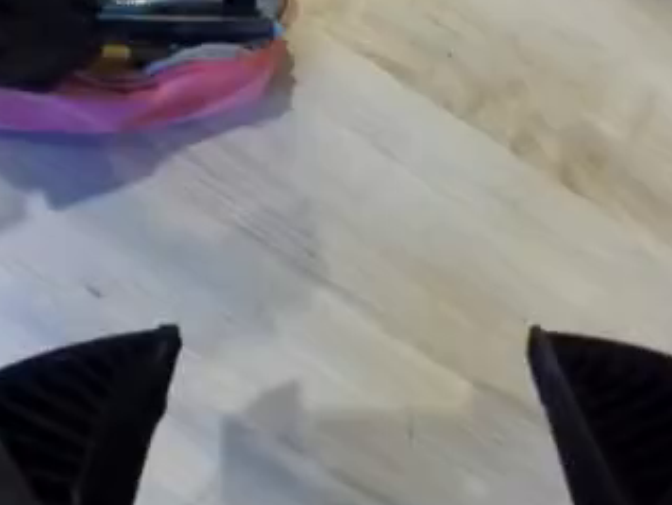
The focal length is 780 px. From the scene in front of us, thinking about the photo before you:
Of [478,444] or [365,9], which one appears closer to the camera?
[478,444]

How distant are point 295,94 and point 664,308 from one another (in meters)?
0.265

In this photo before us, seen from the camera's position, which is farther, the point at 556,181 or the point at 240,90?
the point at 556,181

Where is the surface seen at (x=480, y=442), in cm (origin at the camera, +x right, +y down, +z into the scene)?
(8.6, 11.3, 45.8)

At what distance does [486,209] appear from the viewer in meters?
0.482

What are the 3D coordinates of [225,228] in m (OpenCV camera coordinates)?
(-0.066, -0.015, 0.469)

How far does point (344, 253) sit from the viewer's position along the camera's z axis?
47.1cm

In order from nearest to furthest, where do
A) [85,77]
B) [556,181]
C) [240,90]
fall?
1. [85,77]
2. [240,90]
3. [556,181]

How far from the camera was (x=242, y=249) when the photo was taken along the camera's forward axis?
0.467 meters

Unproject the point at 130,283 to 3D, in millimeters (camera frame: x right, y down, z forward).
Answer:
(-121, 18, 460)

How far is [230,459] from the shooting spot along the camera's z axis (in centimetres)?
44.7

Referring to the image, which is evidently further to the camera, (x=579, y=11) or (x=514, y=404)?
(x=579, y=11)

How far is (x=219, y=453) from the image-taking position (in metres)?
0.447

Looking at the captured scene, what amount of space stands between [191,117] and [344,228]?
0.363 feet

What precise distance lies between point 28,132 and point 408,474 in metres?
0.304

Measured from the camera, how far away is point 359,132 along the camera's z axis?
19.07 inches

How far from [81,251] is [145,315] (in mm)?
54

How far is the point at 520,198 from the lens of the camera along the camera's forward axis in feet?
1.589

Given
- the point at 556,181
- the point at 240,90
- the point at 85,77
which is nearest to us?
the point at 85,77

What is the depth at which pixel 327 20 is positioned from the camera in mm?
495

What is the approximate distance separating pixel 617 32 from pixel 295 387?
30.8 cm

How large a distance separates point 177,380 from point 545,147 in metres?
0.269

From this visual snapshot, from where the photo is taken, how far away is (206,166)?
47.4 cm
